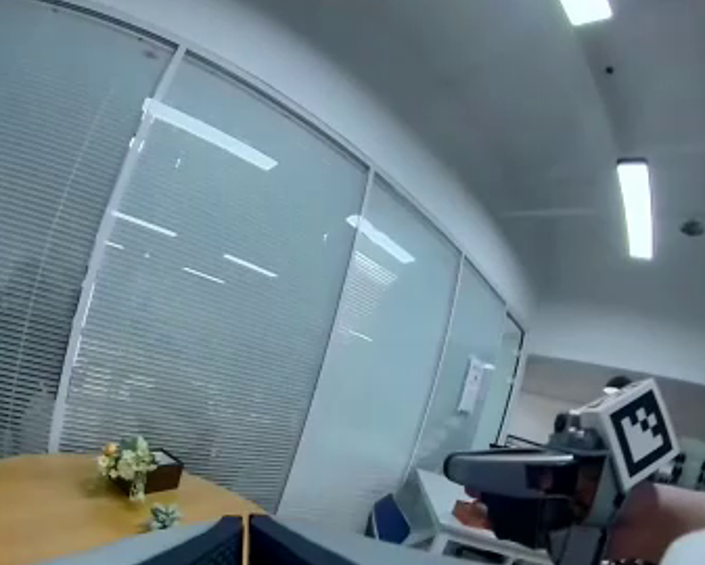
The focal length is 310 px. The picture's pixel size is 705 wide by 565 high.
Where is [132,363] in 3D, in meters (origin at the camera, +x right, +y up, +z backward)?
(-0.779, -0.264, -0.922)

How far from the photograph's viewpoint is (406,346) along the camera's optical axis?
84.26 inches

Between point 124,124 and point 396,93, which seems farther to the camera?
point 396,93

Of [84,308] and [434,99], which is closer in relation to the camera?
[84,308]

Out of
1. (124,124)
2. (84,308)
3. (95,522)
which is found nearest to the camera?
(95,522)

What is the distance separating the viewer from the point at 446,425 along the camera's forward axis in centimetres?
264.7

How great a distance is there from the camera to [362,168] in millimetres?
1901

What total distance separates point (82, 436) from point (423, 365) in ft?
7.014

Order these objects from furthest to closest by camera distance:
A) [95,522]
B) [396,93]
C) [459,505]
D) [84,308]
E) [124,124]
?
[396,93]
[459,505]
[124,124]
[84,308]
[95,522]

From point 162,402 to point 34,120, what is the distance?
1.176 m

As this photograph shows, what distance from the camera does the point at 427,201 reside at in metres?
2.431

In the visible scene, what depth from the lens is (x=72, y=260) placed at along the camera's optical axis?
81.1 cm

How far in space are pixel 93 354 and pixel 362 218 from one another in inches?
59.52

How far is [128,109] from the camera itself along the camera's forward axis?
986 millimetres

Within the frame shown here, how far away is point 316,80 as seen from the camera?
5.779 ft

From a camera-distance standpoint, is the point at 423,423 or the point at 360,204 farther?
the point at 423,423

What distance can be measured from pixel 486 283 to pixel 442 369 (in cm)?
108.9

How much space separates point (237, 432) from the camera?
1213 millimetres

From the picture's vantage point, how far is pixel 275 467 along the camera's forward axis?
134.9 cm

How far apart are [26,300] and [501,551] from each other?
2192 mm

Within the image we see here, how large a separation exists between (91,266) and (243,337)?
26.49 inches

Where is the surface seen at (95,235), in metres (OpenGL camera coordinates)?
(-0.859, 0.215, -0.876)

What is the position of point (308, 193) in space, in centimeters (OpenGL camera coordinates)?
(-20.1, 44.0, -158.2)
